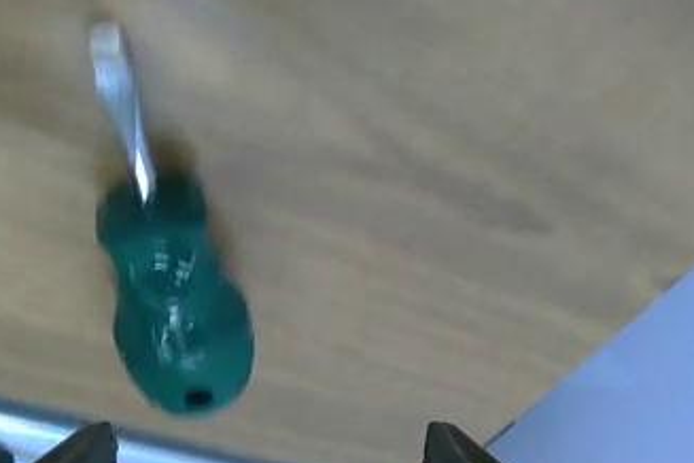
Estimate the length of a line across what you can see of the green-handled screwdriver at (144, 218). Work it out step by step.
True size ≈ 2.6 cm
Endpoints: (95, 227), (206, 208)
Size in pixels = √((206 − 95)² + (227 − 208)²) = 113 px
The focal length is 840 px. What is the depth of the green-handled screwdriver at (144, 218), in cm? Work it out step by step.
Depth = focal length × true size / size in pixels = 840 × 2.6 / 113 = 19.3 cm
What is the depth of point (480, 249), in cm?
24.0
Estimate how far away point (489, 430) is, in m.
0.311
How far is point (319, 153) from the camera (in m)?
0.203
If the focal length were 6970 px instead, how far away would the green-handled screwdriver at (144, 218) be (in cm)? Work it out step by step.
Depth = focal length × true size / size in pixels = 6970 × 2.6 / 113 = 160.4 cm
